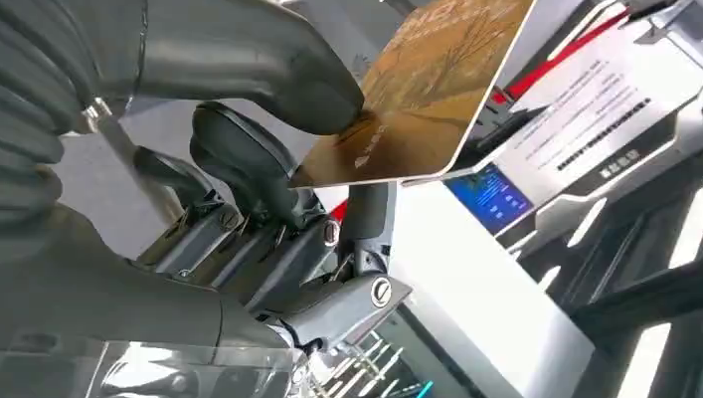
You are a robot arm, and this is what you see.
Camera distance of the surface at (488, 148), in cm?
129 cm

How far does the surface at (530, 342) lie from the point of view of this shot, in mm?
3611 mm

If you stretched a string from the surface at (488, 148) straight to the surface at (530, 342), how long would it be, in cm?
291 cm

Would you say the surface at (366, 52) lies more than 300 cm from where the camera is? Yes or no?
no

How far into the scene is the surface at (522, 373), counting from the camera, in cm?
345 cm

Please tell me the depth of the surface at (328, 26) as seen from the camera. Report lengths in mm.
1618 mm

